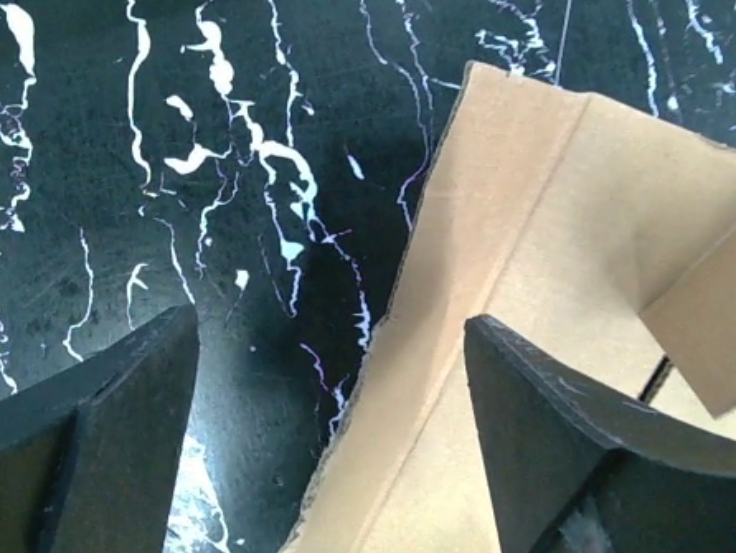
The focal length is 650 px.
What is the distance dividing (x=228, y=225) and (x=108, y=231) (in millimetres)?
44

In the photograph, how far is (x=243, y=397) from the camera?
237mm

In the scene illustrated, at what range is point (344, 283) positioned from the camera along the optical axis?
24.1 centimetres

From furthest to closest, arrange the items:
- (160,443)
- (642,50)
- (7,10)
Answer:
(642,50), (7,10), (160,443)

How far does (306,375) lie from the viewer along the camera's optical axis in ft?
0.786

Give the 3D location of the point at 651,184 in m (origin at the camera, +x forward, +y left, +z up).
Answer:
(0.180, -0.078, 0.026)

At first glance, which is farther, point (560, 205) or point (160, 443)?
point (560, 205)

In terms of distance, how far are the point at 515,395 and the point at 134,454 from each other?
6.6 cm

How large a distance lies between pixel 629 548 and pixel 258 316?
0.583 feet

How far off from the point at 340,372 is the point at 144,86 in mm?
129

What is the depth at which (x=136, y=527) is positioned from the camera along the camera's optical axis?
109mm

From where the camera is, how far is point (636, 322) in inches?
7.78

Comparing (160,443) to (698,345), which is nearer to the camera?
(160,443)

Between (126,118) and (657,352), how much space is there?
19.8 centimetres

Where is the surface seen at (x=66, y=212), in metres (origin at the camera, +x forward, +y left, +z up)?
(0.229, 0.110, 0.024)

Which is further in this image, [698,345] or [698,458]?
[698,345]

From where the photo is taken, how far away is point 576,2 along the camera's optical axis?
0.819 ft

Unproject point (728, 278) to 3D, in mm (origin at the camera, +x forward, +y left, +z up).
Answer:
(175, -96, 0)

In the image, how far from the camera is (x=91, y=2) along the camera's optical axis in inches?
9.02

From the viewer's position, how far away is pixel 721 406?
0.505 ft

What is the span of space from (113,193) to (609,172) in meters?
0.169

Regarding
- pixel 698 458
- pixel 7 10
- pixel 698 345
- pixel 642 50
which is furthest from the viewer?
pixel 642 50

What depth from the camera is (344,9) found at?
0.786 ft
